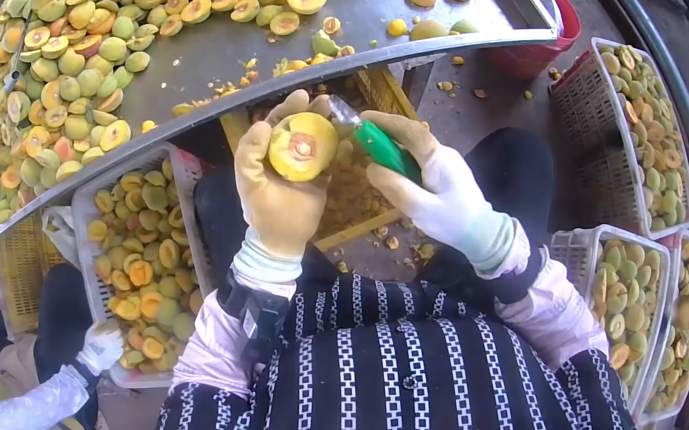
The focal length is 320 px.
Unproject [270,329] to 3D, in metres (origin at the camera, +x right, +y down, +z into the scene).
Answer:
(-0.059, 0.095, 0.249)

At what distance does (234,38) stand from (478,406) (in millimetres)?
619

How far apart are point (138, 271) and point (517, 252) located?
0.74m

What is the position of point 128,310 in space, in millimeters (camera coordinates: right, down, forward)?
(-494, 219, 599)

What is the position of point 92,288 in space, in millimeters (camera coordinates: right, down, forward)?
(-621, 175, 606)

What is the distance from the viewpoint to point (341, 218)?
81.0 cm

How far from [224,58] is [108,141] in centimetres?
25.5

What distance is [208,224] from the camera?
1.459 feet

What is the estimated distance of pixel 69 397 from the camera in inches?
17.14

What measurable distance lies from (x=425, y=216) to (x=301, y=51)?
37.9cm

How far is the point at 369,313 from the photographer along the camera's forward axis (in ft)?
1.20

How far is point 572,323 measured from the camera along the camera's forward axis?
24.9 cm

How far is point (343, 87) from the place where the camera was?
0.88 metres

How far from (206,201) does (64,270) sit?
1.661ft

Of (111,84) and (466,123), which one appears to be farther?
(466,123)

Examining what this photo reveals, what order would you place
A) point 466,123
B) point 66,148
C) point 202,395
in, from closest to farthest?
point 202,395 → point 66,148 → point 466,123

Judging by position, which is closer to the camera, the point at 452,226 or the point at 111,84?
the point at 452,226

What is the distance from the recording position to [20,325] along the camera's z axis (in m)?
0.69

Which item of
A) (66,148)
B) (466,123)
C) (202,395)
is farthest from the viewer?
(466,123)

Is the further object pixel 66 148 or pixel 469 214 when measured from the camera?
pixel 66 148

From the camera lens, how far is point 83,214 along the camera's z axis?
0.62 metres

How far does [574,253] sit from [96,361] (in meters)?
1.16

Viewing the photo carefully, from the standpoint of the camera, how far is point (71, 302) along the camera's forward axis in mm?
543
